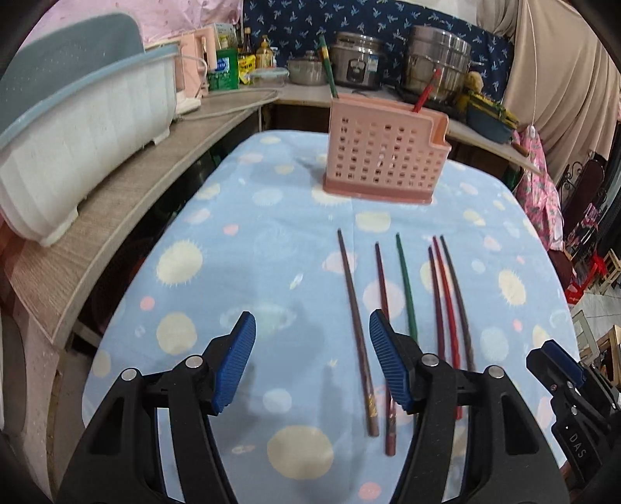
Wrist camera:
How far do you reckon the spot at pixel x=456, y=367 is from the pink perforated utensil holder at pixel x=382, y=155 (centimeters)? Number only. 28.2
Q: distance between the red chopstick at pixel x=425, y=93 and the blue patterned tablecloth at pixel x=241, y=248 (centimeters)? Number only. 34.6
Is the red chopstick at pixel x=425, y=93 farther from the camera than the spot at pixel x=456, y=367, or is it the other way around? red chopstick at pixel x=425, y=93
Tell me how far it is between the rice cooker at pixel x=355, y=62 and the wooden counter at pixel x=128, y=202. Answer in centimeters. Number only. 94.2
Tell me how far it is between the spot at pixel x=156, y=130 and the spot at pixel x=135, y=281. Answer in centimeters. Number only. 27.5
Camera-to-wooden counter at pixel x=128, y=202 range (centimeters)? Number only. 23.5
